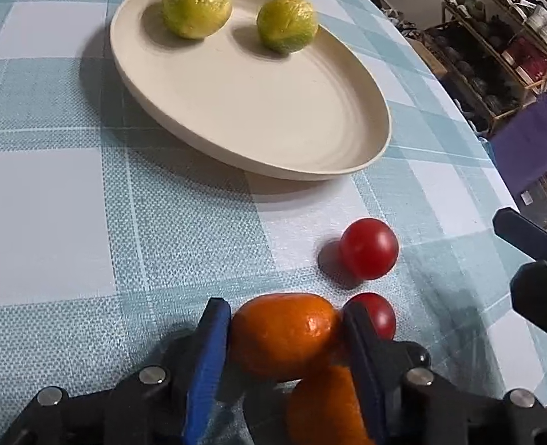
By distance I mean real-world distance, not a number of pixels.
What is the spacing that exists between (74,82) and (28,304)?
0.448ft

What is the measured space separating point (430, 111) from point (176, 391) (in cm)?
42.3

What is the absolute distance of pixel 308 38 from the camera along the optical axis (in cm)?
26.2

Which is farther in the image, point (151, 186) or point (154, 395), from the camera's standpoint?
point (151, 186)

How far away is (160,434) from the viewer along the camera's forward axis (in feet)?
0.206

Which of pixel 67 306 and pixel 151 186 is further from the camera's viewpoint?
pixel 151 186

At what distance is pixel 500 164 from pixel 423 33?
0.922 metres

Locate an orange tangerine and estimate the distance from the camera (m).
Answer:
(282,343), 0.113 m

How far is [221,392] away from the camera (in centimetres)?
13.8

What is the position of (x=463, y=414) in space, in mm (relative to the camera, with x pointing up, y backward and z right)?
(-41, -58, 40)

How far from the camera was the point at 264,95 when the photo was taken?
0.243 meters

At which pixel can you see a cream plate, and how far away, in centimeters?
[296,134], 23.7 centimeters

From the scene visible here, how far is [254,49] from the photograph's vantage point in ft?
0.877

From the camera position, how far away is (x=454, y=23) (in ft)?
5.356

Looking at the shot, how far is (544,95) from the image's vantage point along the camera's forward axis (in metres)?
1.201

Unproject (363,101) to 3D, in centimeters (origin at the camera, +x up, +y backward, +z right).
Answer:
(10.4, -28.3, 7.6)

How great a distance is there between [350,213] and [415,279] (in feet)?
0.217

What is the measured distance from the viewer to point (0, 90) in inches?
5.96

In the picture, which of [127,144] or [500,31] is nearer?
[127,144]
